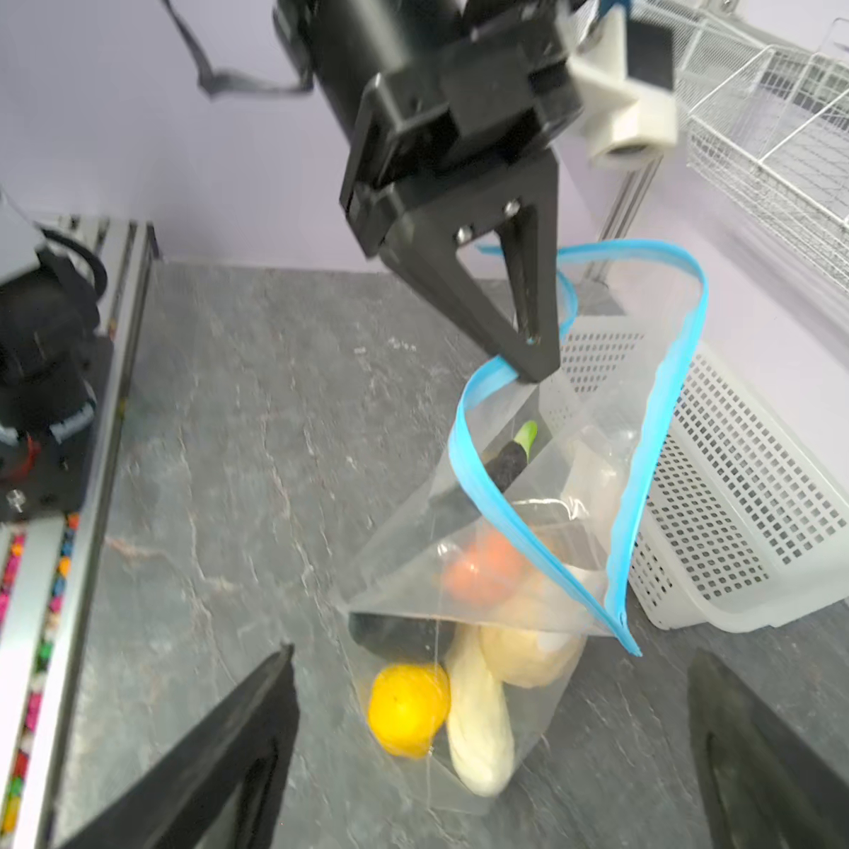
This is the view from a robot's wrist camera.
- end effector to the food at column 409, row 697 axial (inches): 5.4
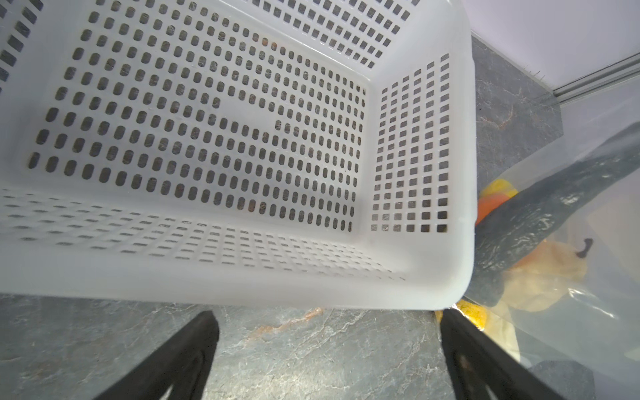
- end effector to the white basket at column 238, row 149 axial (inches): 5.8
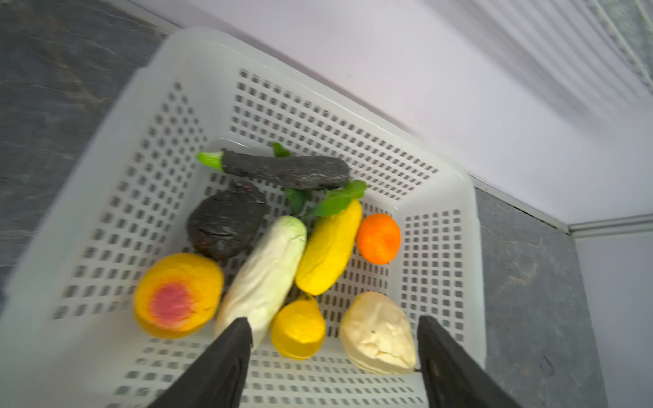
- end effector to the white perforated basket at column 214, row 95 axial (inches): 7.2
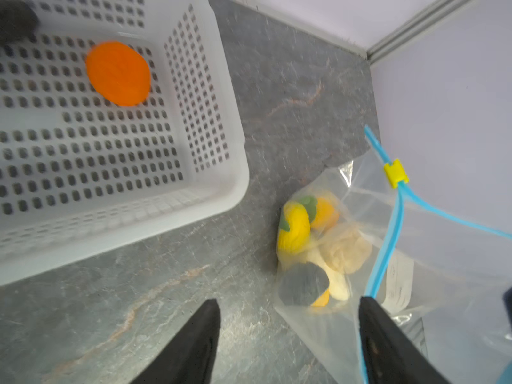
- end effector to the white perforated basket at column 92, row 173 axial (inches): 6.4
